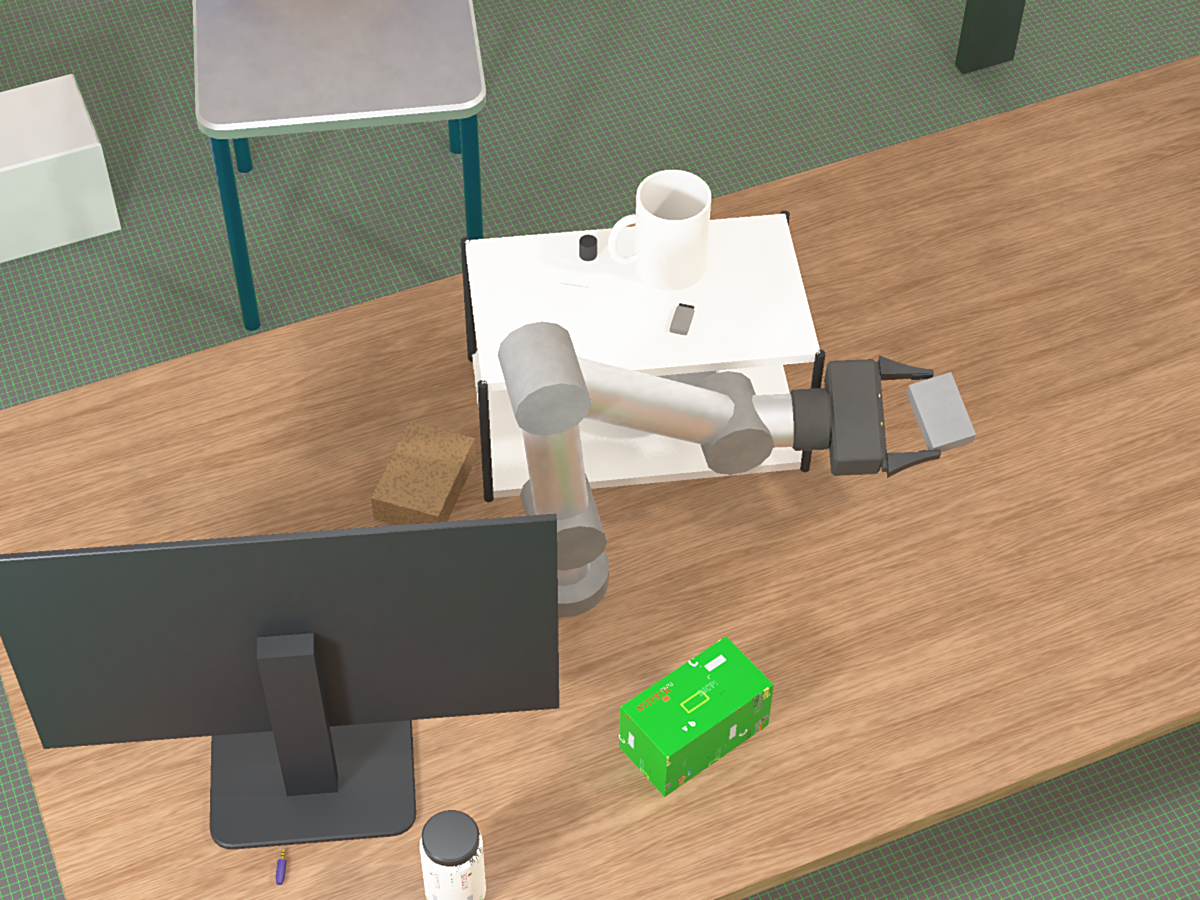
Between the cap located at (588, 247) and the jar located at (452, 857), which is nearer the lens?
Comparing the jar located at (452, 857) with the cap located at (588, 247), the nearer to the camera is the jar.
Between point (285, 169) and point (676, 707), which is nearer the lens?
Comparing point (676, 707) with point (285, 169), the nearer to the camera is point (676, 707).
Between point (111, 309) and the block located at (941, 413), which is nearer the lens?
Comparing the block located at (941, 413) with point (111, 309), the nearer to the camera is the block located at (941, 413).
Between point (873, 331) and the box located at (695, 715), which is nearer the lens?
Comparing the box located at (695, 715) with point (873, 331), the nearer to the camera is the box located at (695, 715).
